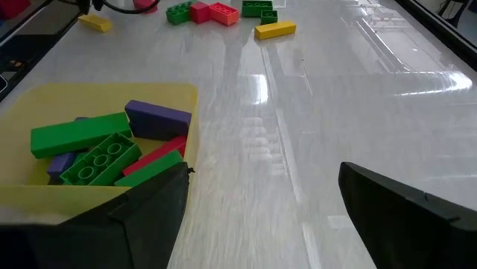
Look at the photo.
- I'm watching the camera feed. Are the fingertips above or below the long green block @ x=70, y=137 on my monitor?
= below
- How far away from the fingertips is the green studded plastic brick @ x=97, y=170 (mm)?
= 201
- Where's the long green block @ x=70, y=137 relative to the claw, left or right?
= left
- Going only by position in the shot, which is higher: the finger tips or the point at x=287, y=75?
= the point at x=287, y=75
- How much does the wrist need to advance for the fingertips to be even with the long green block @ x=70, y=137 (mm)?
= 137
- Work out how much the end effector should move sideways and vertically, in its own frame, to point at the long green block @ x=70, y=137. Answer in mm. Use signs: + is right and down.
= [-183, 34]
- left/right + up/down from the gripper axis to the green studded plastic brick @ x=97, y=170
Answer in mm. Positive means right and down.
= [-150, 62]
